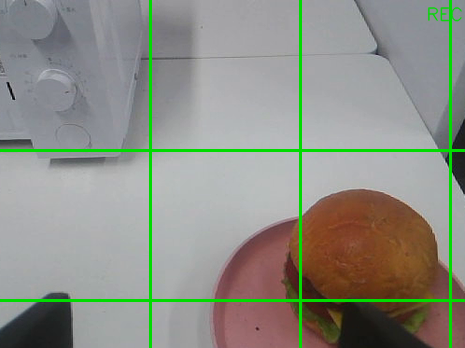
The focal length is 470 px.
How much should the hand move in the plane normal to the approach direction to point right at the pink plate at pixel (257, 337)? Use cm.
That's 4.2 centimeters right and 15.9 centimeters down.
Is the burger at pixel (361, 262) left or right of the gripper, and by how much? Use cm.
About 10.8 centimeters right.
